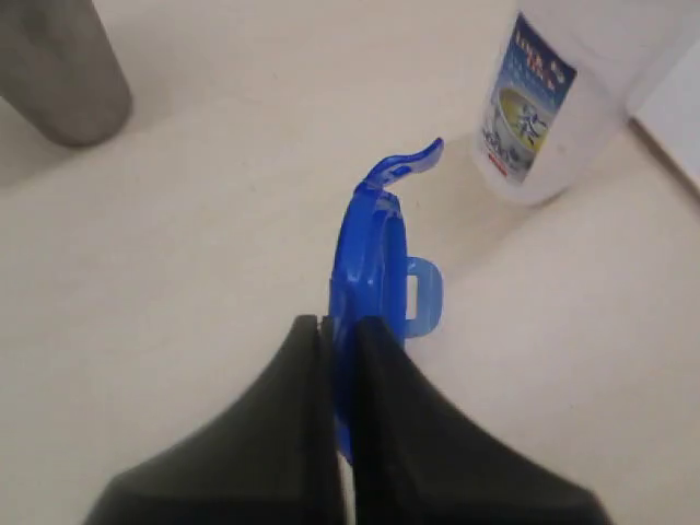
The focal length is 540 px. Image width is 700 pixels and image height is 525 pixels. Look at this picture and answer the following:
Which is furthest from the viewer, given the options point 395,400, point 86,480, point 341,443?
point 86,480

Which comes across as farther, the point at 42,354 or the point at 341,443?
the point at 42,354

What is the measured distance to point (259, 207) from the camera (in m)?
0.330

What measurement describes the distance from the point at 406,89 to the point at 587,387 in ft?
0.708

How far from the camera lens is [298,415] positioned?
0.075m

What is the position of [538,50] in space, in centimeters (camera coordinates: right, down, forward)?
(8.2, -8.0, 23.2)

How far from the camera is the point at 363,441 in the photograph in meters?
0.071

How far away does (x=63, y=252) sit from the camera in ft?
1.043

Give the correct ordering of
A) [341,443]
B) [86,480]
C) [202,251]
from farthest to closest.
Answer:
[202,251] → [86,480] → [341,443]

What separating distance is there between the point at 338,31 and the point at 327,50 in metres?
0.019

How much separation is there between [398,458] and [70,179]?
1.092ft

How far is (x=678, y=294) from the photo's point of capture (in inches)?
12.17

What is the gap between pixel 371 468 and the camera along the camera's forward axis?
6.1 centimetres

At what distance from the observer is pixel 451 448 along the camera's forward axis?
0.219ft

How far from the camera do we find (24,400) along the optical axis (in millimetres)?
284

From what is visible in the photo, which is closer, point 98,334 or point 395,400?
point 395,400

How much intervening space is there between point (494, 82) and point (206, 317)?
0.200 meters

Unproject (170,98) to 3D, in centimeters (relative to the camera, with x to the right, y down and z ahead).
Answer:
(-11.9, -9.3, 36.3)

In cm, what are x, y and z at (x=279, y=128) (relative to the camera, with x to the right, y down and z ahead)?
(-4.5, -7.2, 35.4)

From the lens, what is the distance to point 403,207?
1.086ft

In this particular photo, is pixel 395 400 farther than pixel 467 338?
No

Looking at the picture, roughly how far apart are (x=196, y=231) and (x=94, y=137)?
91 mm

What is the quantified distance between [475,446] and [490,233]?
0.267 meters
